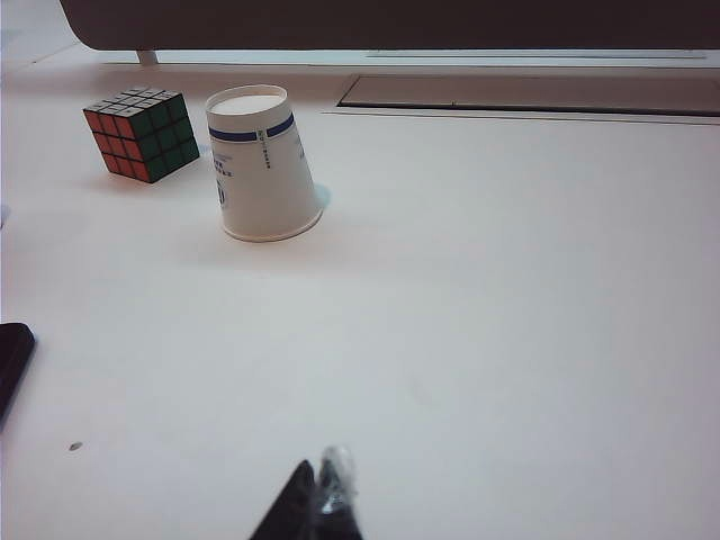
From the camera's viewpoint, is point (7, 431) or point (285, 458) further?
point (7, 431)

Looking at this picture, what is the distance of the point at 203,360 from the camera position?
0.892 feet

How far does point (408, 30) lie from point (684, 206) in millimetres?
378

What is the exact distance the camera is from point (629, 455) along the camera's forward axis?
0.213 metres

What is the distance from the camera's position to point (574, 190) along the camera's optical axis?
378 millimetres

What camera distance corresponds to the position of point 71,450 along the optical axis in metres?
0.234

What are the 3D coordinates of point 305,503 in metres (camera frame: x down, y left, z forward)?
(0.038, 0.010, 0.082)

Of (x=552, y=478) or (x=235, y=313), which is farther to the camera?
(x=235, y=313)

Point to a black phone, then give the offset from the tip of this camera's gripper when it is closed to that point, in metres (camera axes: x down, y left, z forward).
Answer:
(12, 360), offset (0.011, 0.175, 0.171)

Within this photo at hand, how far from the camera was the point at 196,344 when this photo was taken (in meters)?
0.281

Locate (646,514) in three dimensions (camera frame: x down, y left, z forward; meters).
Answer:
(0.093, -0.106, 0.193)

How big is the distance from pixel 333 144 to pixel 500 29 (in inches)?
10.01

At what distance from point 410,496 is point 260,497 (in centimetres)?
6.1

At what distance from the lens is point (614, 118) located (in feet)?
1.541

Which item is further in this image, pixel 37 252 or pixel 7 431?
pixel 37 252

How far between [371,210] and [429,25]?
0.323 meters

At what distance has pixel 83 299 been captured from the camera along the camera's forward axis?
0.319m

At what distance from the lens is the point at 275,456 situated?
0.224 meters
